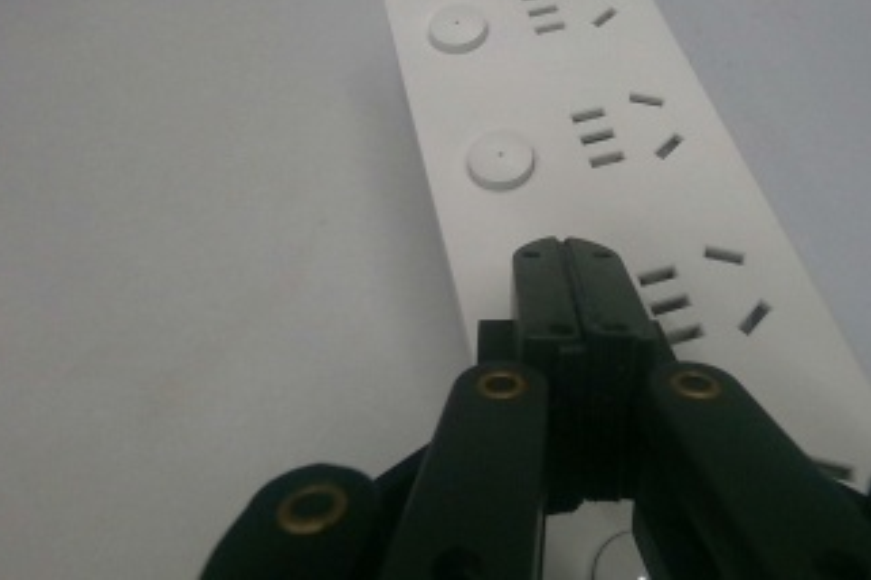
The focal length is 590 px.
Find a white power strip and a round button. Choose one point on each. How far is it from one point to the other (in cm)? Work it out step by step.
White power strip: pixel (579, 147), depth ≈ 12.9 cm
Round button: pixel (459, 28), depth ≈ 14.6 cm
Offset in the image plane ≈ 4.2 cm
Depth offset = 14.6 − 12.9 = 1.7 cm
Total distance = √(offset in the image plane² + depth offset²) = √(4.2² + 1.7²) = 4.5 cm
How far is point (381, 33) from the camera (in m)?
0.194
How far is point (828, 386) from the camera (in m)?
0.103
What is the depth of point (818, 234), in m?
0.154
